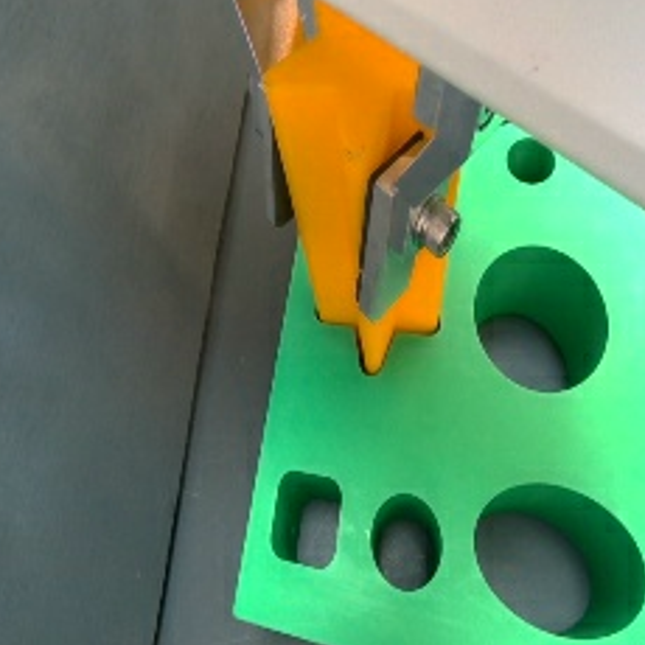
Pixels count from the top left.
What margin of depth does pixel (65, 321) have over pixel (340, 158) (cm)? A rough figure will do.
about 9 centimetres
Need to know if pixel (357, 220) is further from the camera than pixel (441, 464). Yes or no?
no
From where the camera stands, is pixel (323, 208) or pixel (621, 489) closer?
pixel (323, 208)
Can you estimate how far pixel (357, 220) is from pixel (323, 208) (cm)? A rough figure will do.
about 1 centimetre
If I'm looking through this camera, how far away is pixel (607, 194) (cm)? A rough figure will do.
about 20 centimetres
